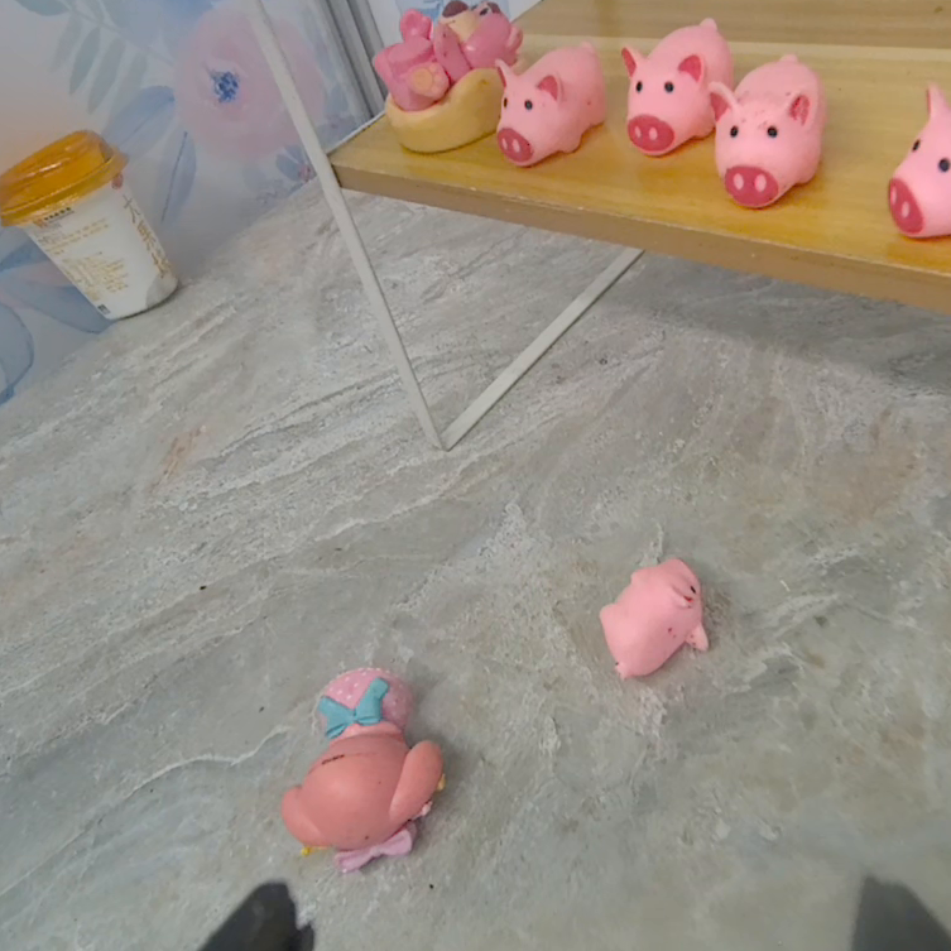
The breadth of the small pig seen at (773, 111) is about 3.3 cm.
The Euclidean distance from the small pig seen at (773, 111) to the blue bow seen at (335, 711) measures 25.3 cm.
